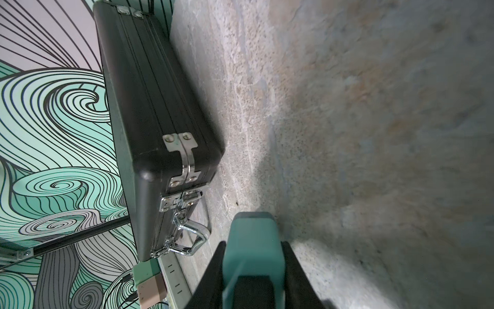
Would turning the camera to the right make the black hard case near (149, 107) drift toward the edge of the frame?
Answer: yes
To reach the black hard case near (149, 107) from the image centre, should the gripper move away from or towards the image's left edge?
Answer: towards
